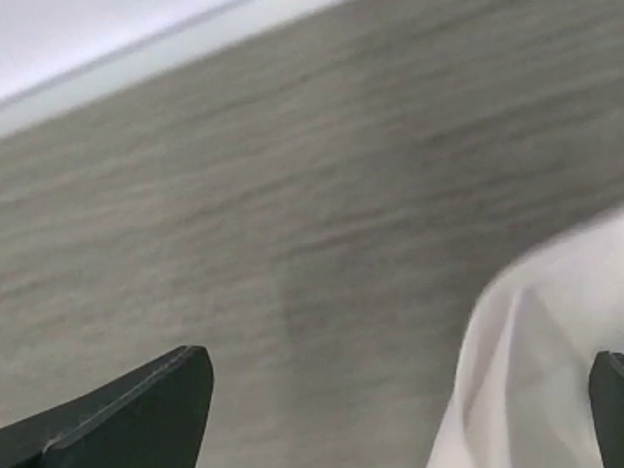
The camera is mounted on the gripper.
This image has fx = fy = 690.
<question>Give me the difference in range between the spot at pixel (154, 229) and the spot at pixel (478, 227), the first being farther. (Unit: millimeters)</question>
<answer>50</answer>
<question>Give the depth of the spot at pixel (553, 86) relative to the camera. (Unit: millimeters)</question>
<answer>154</answer>
<question>Judge whether the spot at pixel (399, 39) lies more than 90 mm away from the camera. Write 1 for yes and 0 for no.</question>
<answer>1</answer>
<question>Is it the spot at pixel (542, 175) or the spot at pixel (131, 28) that's farther from the camera?</question>
<answer>spot at pixel (131, 28)</answer>
<question>What's the length of the vector from the spot at pixel (553, 86) to the spot at pixel (542, 175), in millimeters?</question>
<answer>21</answer>
<question>How far into the scene is the spot at pixel (609, 297), counting from the camera, in millimeters?</question>
<answer>146</answer>
<question>In three-dimensional space, how far apart are the spot at pixel (478, 227) and the spot at pixel (154, 229), in millimeters?</question>
<answer>100</answer>
